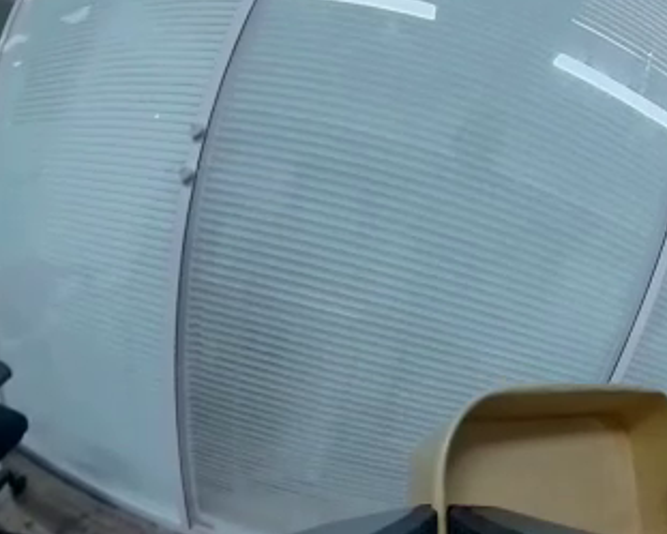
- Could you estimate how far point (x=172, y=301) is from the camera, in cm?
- About 77.0 cm from the camera.
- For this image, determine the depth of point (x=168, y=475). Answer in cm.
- Somewhere near 85.2 cm.
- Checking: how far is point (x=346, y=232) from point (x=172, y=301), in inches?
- I'd say 17.1 in.
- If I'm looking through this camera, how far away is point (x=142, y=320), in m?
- Around 0.796 m.
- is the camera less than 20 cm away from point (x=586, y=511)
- Yes.
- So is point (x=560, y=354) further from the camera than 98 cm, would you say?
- No.
